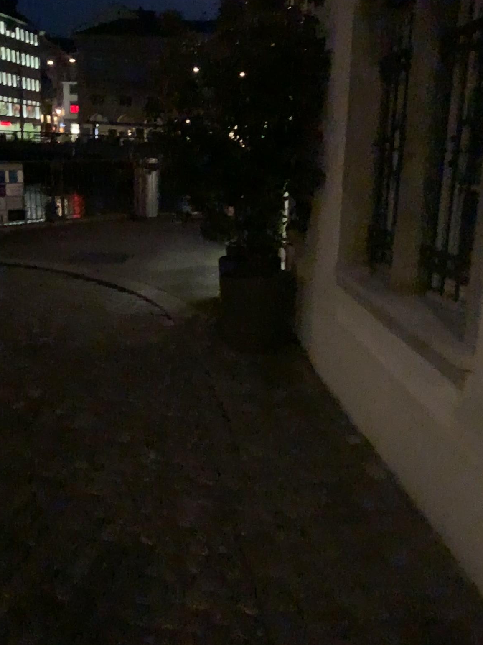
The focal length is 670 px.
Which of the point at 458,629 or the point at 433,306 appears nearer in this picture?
the point at 458,629

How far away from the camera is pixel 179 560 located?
2265 mm

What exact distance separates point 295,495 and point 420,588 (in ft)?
2.40

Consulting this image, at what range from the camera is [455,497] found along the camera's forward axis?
2.25m

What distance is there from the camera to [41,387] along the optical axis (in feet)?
12.8

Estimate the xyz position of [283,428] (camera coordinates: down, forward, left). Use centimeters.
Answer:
(54, 342, -21)

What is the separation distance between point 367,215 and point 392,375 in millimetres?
1159

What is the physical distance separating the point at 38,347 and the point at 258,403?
70.8 inches

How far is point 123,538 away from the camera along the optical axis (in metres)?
2.38

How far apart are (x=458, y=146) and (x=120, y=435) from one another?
6.59ft

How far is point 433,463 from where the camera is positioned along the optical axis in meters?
2.45

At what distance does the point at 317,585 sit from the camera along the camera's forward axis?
2152 millimetres

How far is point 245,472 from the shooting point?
2.93 metres

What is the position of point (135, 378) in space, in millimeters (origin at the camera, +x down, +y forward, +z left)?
(343, 4118, 646)

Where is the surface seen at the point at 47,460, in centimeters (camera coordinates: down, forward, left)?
(60, 297, 85)

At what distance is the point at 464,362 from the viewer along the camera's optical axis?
220cm

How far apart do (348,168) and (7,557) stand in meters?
2.75

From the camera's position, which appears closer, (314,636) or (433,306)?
(314,636)

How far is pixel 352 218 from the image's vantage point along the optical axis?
3.87 meters

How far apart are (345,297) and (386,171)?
0.70 meters
